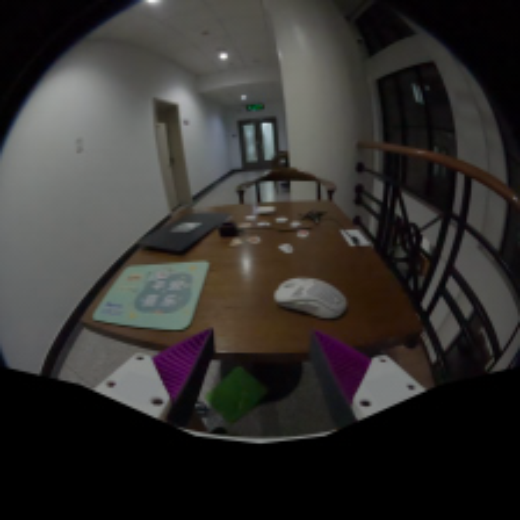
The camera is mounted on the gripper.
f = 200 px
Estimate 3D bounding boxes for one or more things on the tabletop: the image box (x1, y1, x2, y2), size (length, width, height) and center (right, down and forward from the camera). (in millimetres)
white computer mouse: [274, 279, 348, 318], [119, 50, 38], [85, 65, 327] mm

